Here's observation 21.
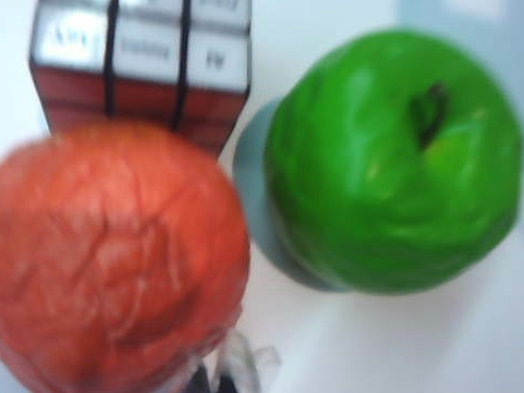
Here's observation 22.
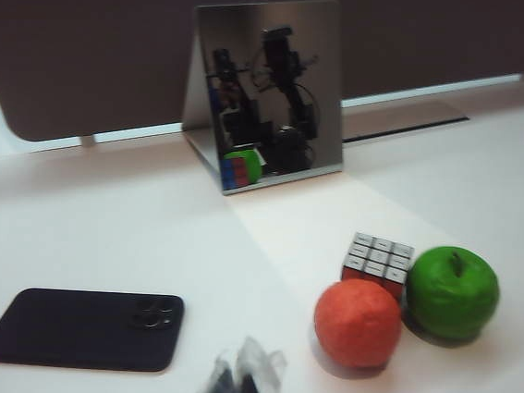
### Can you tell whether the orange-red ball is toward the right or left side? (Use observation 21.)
left

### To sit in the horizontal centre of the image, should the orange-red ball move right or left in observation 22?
left

